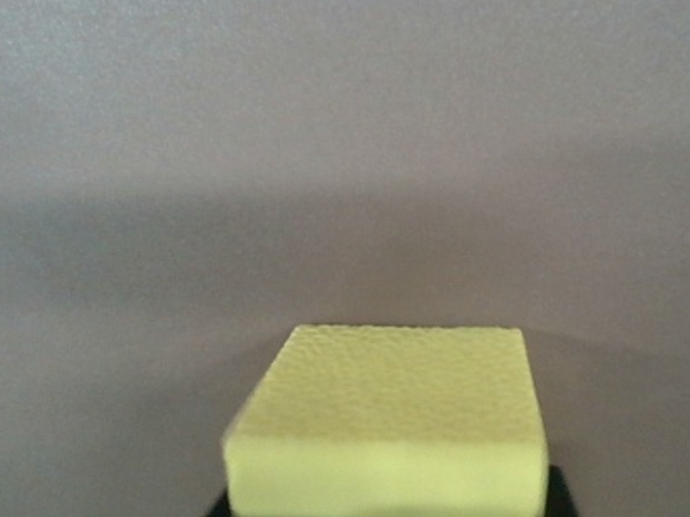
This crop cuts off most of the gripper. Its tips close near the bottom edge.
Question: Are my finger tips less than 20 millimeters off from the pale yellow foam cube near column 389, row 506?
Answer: No

